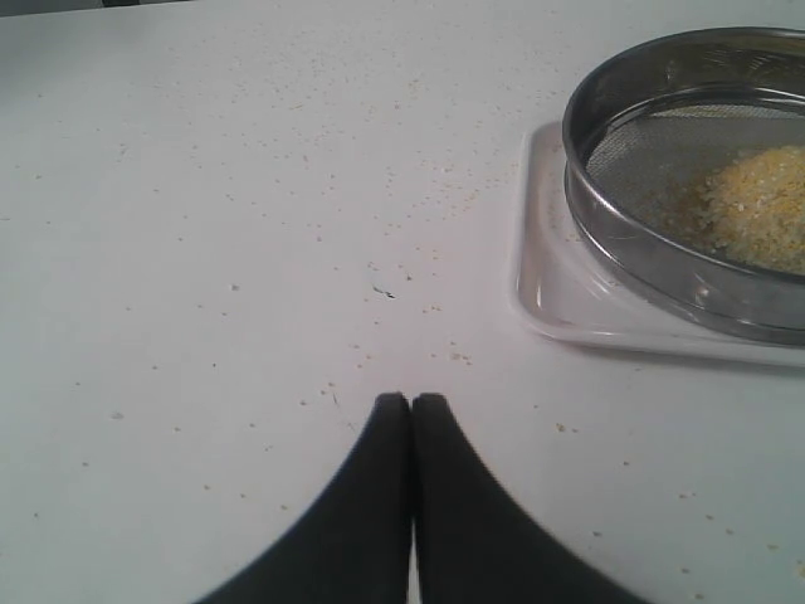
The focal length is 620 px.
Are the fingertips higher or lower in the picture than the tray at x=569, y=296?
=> lower
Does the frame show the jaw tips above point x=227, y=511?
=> yep
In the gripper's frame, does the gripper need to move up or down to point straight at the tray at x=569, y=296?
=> down
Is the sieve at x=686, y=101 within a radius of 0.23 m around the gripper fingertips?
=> nope
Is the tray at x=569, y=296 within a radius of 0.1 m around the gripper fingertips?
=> nope
